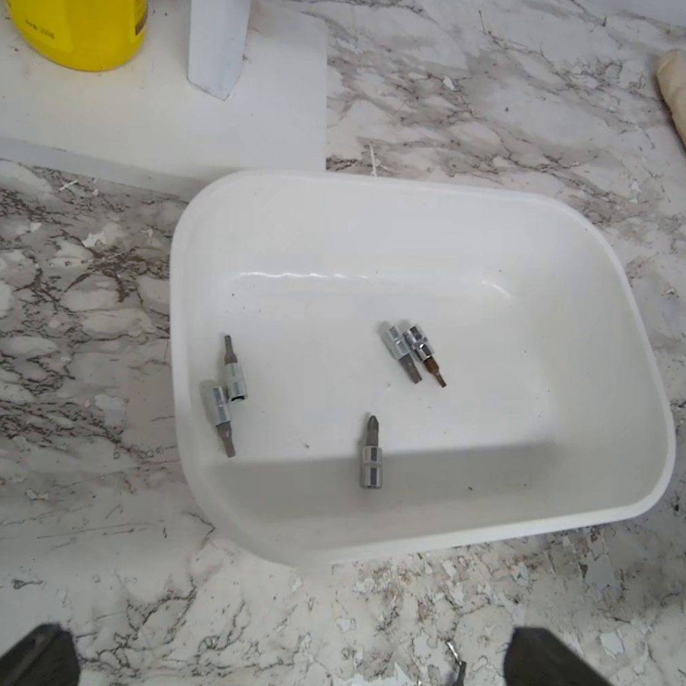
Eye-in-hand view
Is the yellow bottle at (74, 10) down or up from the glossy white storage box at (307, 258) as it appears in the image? Up
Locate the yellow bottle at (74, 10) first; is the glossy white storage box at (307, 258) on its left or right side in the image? Right
